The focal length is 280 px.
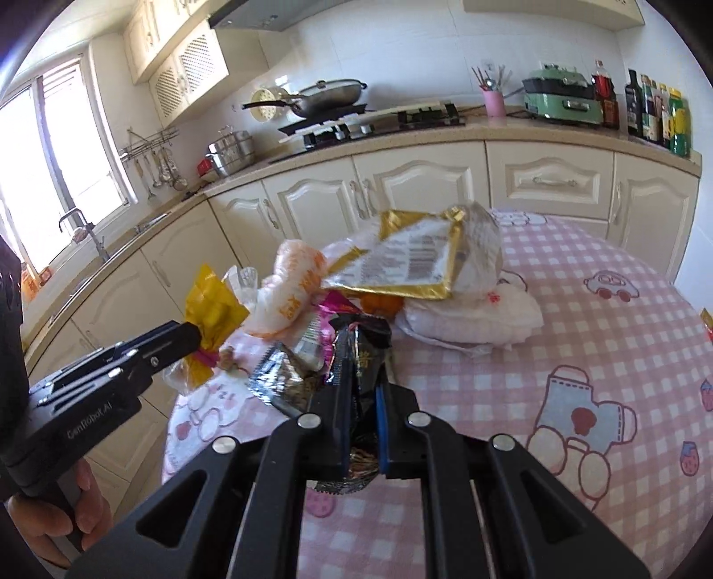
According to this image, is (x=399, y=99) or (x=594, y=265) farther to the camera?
(x=399, y=99)

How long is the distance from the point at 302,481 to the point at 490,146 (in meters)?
0.79

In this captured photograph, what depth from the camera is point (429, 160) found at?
2.279 ft

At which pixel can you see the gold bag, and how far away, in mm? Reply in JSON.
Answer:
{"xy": [411, 266], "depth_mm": 187}

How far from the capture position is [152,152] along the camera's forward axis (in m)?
1.19

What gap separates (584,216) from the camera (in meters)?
0.58

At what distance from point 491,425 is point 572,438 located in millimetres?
60

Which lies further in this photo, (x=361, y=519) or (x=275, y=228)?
(x=275, y=228)

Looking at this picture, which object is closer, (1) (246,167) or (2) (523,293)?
(2) (523,293)

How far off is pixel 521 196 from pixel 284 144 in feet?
4.33

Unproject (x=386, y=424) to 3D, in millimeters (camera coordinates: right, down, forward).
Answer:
(8, 38, 77)

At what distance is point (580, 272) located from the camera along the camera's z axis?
0.22 metres

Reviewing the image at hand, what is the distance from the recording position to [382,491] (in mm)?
136

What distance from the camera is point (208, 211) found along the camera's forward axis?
1.14 m

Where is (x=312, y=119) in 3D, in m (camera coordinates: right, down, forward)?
(-0.177, -0.680, 0.874)

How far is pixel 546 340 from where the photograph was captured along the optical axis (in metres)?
0.18

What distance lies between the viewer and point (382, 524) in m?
0.12

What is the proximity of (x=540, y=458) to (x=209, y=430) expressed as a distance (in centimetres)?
25.7

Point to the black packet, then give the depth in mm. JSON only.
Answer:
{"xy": [362, 352], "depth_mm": 115}
